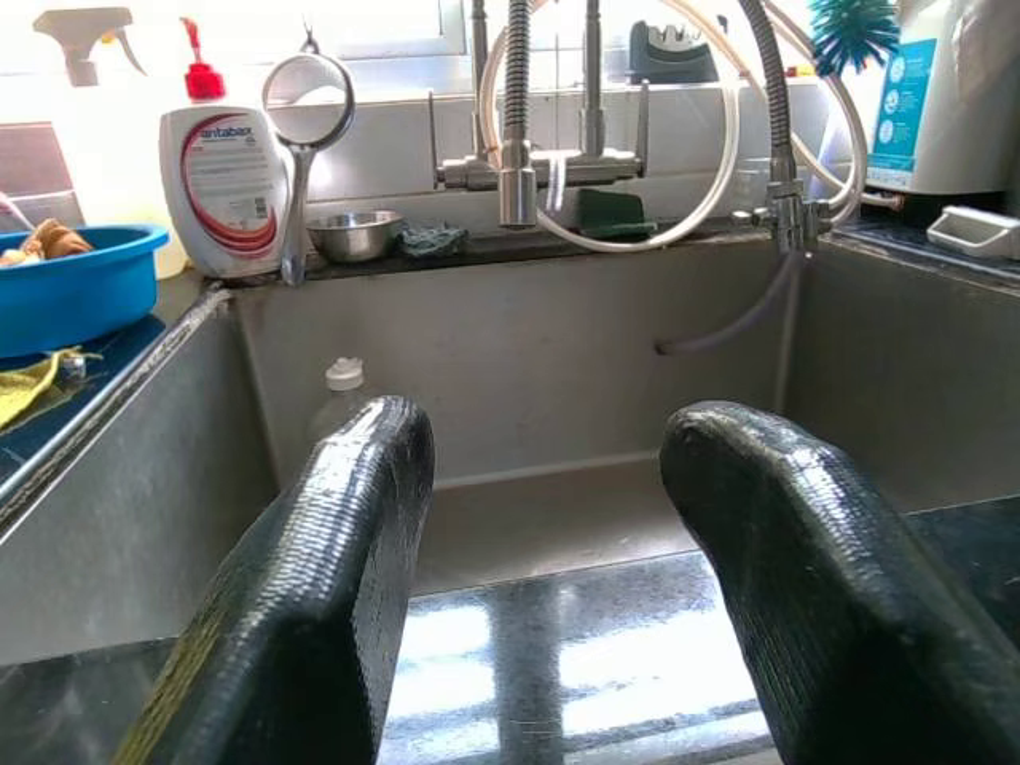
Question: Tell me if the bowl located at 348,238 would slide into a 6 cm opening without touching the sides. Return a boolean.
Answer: False

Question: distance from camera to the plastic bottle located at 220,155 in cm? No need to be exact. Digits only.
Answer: 49

